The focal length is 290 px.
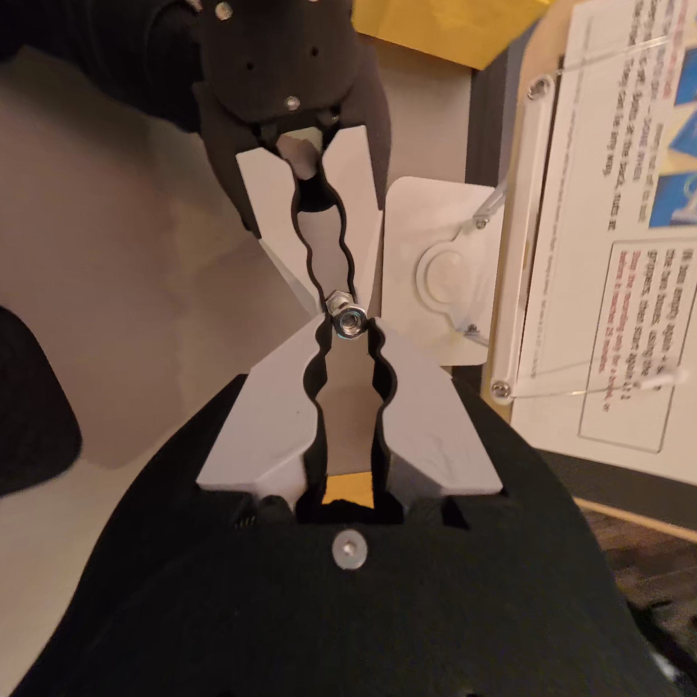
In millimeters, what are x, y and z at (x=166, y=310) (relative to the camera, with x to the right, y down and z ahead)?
(-193, -40, 309)

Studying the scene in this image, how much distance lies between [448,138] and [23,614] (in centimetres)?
71.8

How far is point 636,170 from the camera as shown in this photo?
0.171m

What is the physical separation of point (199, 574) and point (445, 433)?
59mm

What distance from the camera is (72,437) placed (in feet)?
0.978

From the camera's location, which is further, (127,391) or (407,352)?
(127,391)

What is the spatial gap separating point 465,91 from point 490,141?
6.4 centimetres

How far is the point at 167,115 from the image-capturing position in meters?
0.227

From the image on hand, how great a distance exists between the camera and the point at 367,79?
0.471 ft

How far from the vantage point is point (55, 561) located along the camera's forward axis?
31.6cm

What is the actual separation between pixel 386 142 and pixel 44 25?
271mm

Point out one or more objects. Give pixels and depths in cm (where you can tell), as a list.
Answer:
- nut (334, 300)
- board (603, 264): 18.2 cm

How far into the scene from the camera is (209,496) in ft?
0.202

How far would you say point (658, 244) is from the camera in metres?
0.169

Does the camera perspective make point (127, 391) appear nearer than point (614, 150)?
No

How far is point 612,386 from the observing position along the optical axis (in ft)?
0.608

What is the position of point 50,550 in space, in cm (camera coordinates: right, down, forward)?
(-32.0, 21.7, 31.4)
